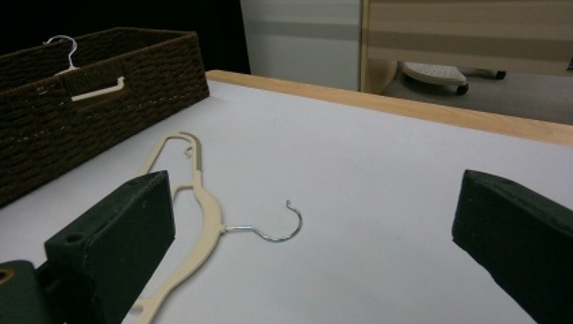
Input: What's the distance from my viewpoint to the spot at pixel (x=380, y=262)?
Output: I'd say 0.250 m.
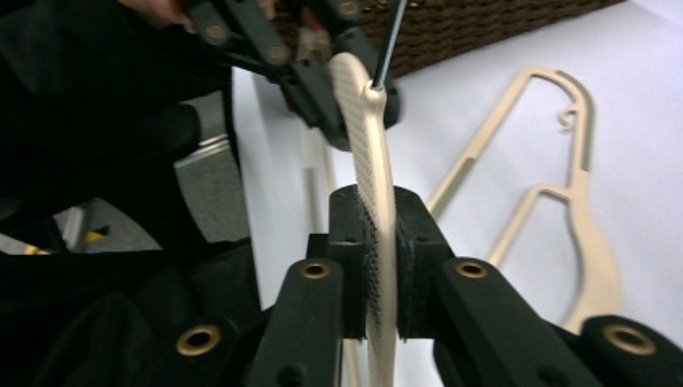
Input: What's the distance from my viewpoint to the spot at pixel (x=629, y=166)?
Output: I'd say 0.251 m.
